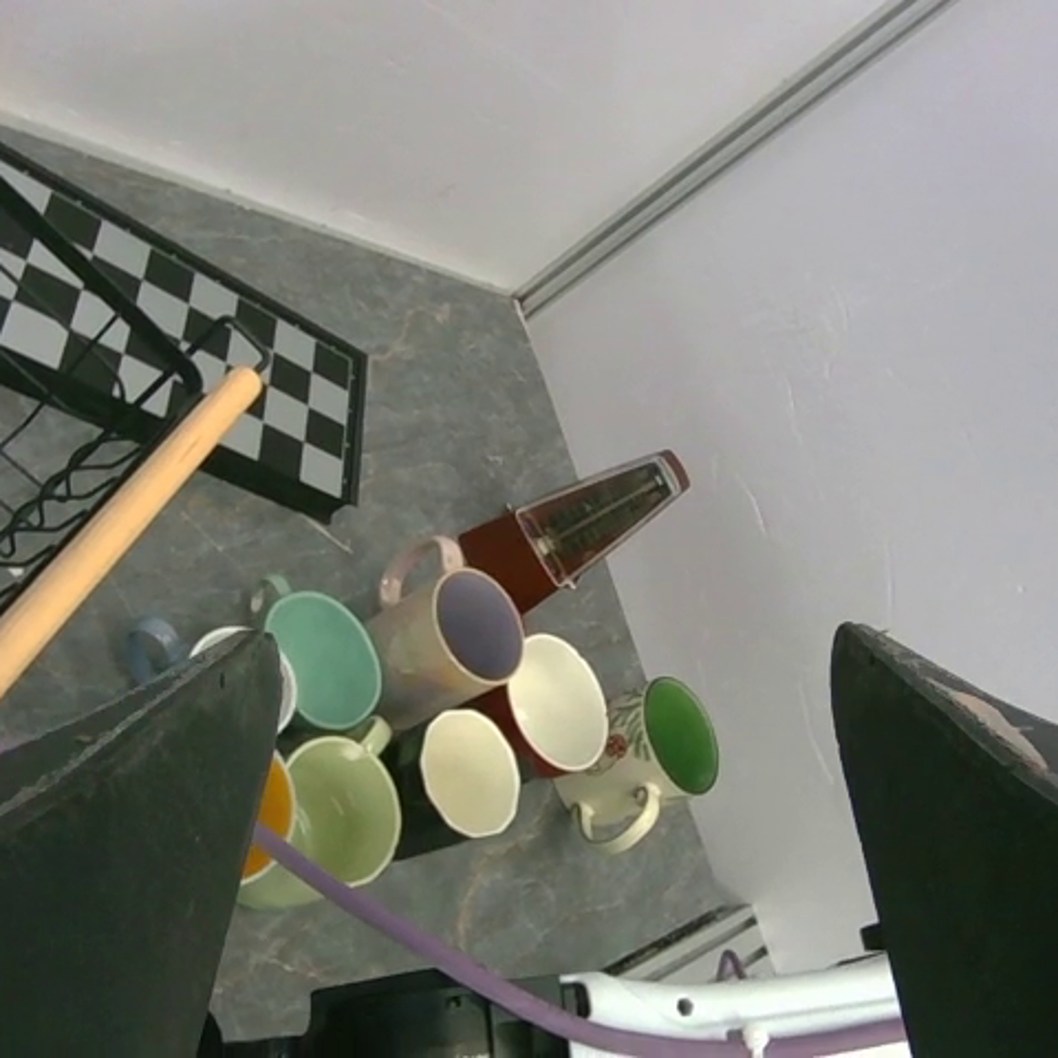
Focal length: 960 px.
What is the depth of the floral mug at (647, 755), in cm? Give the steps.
Physical span ≈ 14.6 cm
Edges: (570, 812), (705, 713)
Span in pixels = √((705 − 570)² + (812 − 713)²) = 167 px
Depth = focal length × physical span ÷ span in pixels = 960 × 14.6 ÷ 167 = 83.9 cm
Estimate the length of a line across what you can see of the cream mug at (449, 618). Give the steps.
Physical span ≈ 10.1 cm
Edges: (380, 653), (504, 591)
Span in pixels = √((504 − 380)² + (653 − 591)²) = 139 px
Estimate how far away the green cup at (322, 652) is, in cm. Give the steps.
Physical span ≈ 9.8 cm
Edges: (296, 591), (354, 727)
Span in pixels = √((354 − 296)² + (727 − 591)²) = 148 px
Depth = focal length × physical span ÷ span in pixels = 960 × 9.8 ÷ 148 = 63.6 cm
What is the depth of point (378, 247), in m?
0.963
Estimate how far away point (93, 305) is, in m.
0.631
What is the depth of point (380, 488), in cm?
81.8
